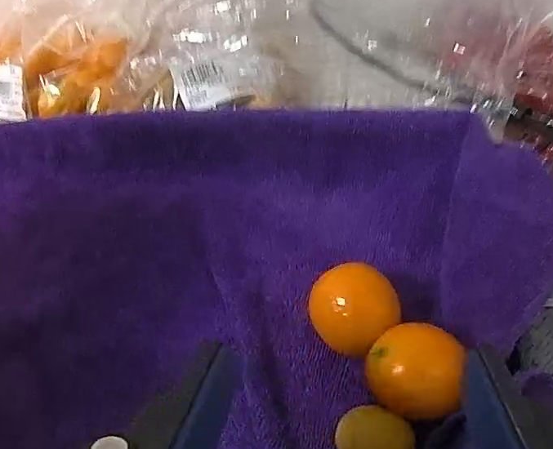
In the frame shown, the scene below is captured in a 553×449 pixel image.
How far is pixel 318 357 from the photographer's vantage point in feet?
0.597

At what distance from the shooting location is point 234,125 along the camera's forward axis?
23.5 centimetres

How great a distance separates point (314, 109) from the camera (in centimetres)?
22.8

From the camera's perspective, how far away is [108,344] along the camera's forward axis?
7.83 inches

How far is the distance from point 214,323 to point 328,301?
2.07 inches

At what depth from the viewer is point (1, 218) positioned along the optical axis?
0.258m

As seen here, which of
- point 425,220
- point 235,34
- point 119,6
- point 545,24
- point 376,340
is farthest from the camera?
point 119,6

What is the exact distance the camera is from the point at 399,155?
219 millimetres

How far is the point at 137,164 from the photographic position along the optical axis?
0.253m

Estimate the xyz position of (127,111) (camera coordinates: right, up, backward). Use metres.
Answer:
(-0.079, 0.058, -0.250)

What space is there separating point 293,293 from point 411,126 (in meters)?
0.090

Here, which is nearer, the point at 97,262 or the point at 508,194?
the point at 508,194

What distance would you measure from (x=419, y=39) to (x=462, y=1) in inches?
1.28

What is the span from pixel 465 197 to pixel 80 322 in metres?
0.171

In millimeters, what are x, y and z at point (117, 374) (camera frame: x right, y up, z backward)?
(-65, -59, -189)

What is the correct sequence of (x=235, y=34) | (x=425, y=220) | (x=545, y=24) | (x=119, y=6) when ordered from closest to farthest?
(x=425, y=220) < (x=235, y=34) < (x=545, y=24) < (x=119, y=6)

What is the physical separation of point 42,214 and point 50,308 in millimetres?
64

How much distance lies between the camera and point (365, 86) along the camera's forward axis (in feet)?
0.807

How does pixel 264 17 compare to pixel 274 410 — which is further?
pixel 264 17

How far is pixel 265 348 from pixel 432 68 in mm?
150

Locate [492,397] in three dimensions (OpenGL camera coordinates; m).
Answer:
(0.040, -0.033, -0.086)

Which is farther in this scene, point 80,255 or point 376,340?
point 80,255

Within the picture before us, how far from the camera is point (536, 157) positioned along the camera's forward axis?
19.8cm
